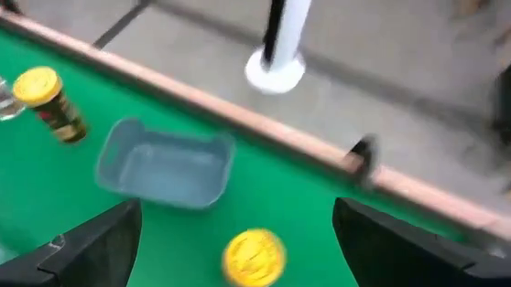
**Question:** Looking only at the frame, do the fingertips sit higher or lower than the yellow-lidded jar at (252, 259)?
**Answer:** Higher

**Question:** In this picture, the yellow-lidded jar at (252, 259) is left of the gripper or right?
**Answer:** Right

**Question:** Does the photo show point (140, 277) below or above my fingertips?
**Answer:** Below

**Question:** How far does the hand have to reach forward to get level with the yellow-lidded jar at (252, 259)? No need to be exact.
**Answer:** ~0.12 m

